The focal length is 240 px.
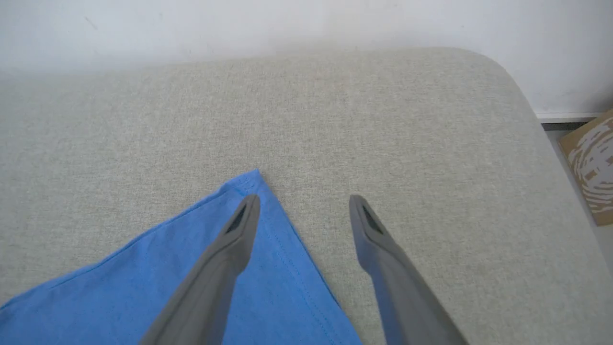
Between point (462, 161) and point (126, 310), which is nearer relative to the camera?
point (126, 310)

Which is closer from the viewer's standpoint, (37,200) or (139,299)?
(139,299)

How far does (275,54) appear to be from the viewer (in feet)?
1.290

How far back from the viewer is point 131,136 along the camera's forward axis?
0.748ft

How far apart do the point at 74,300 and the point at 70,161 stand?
129 mm

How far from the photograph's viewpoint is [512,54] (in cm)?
39.6

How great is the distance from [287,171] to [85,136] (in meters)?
0.210

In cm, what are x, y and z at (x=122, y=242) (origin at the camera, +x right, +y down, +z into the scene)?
(-14.3, 5.5, 18.3)

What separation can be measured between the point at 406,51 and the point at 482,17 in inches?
6.74

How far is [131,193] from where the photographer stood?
0.200 m

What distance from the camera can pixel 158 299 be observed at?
16.3 centimetres

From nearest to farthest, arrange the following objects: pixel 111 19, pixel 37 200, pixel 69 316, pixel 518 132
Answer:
1. pixel 69 316
2. pixel 37 200
3. pixel 518 132
4. pixel 111 19

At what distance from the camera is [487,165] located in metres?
0.213

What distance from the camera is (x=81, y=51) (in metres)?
0.373

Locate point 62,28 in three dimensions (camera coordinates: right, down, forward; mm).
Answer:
(-363, -216, 334)

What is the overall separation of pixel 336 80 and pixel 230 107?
11.6 cm

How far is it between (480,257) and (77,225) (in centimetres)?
32.4

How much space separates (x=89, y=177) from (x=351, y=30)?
37.5 cm

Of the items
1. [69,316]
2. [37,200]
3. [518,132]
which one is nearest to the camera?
[69,316]

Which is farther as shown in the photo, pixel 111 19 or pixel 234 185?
pixel 111 19

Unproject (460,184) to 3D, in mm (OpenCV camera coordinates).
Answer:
(136, 11, 204)

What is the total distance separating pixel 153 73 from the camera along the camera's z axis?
0.275m

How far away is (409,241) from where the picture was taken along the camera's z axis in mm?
183
